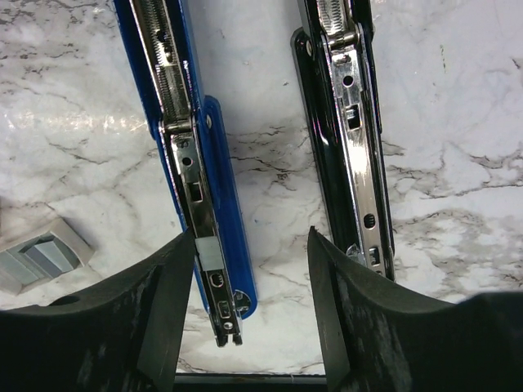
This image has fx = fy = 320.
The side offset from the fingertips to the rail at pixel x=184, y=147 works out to 2.8 cm left.
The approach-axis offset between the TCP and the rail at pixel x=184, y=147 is 2.5 cm.
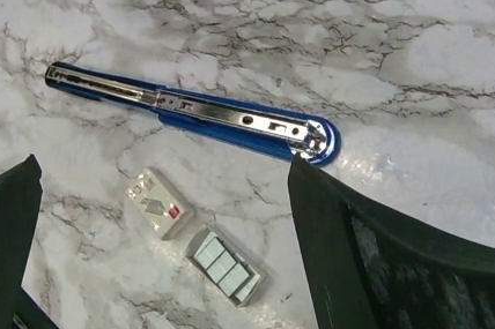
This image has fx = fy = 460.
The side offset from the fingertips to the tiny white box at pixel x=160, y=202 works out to 1.1 cm left.
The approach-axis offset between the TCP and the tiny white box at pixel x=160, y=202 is 9.6 cm.
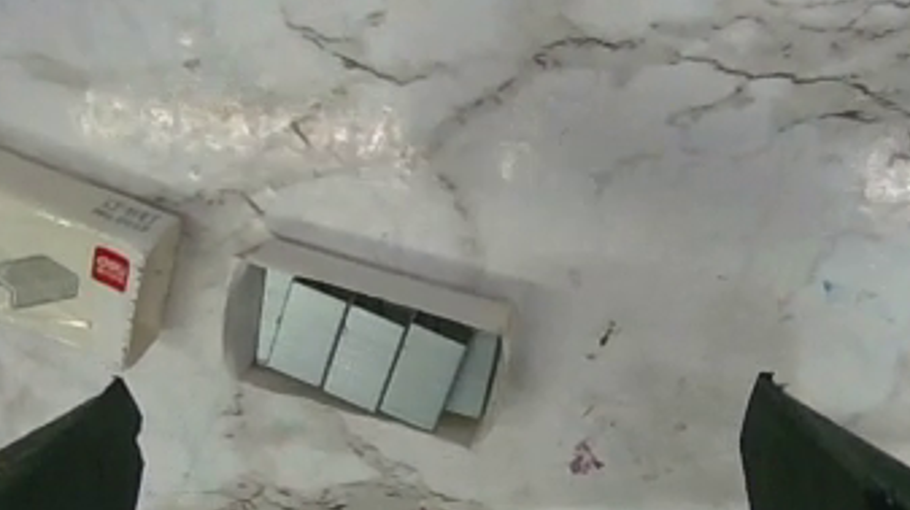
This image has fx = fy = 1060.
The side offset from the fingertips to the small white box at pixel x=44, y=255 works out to 8.4 cm left.
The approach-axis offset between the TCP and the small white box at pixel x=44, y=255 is 6.5 cm.
